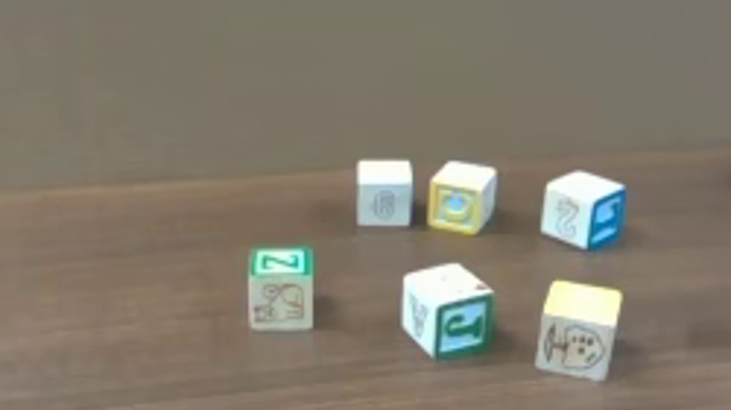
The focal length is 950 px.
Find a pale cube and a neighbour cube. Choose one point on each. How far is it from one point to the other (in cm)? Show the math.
Pale cube: at (583, 306), depth ≈ 41.1 cm
Neighbour cube: at (445, 294), depth ≈ 42.7 cm
Difference in the image plane ≈ 5.6 cm
Depth difference = 42.7 − 41.1 = 1.6 cm
Distance = √(difference in the image plane² + depth difference²) = √(5.6² + 1.6²) = 5.8 cm
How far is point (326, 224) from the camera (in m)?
0.559
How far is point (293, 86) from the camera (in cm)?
60.5
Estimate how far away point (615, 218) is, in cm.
51.8
